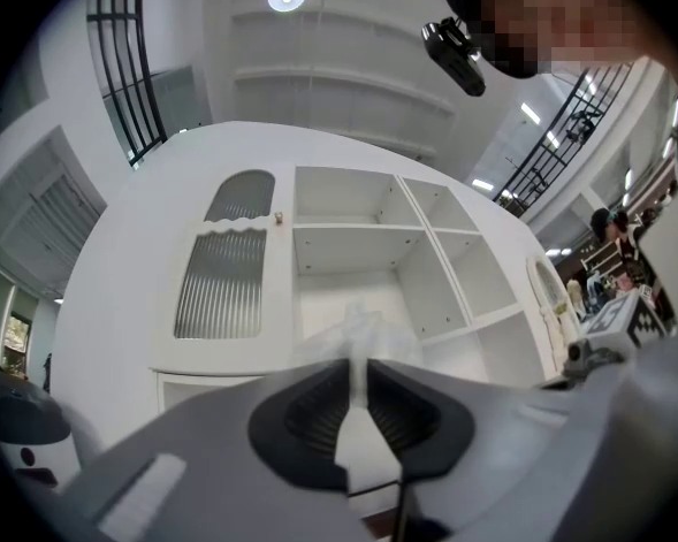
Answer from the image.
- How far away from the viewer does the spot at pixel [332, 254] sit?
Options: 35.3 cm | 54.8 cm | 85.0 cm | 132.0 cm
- 54.8 cm
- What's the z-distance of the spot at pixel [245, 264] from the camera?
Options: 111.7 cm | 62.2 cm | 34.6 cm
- 34.6 cm
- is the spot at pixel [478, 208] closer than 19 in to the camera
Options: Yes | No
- No
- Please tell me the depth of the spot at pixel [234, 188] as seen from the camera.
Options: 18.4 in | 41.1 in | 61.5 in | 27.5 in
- 18.4 in
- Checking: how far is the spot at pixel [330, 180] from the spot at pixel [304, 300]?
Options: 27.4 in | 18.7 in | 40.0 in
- 18.7 in
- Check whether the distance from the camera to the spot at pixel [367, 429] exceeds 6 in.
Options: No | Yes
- Yes
